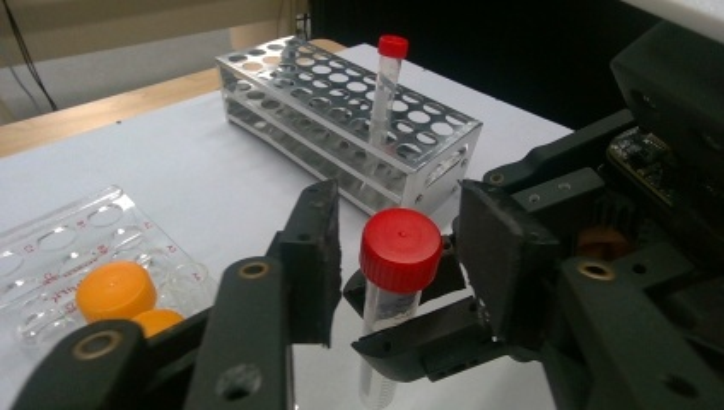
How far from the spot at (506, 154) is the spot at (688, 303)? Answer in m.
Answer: 0.343 m.
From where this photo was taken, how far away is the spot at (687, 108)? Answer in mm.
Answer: 96 mm.
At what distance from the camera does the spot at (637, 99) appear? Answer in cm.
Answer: 11.5 cm.
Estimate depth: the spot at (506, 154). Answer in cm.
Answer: 41.3 cm.
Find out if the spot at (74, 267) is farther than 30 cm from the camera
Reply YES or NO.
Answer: NO.
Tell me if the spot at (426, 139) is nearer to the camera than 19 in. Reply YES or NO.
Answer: YES.
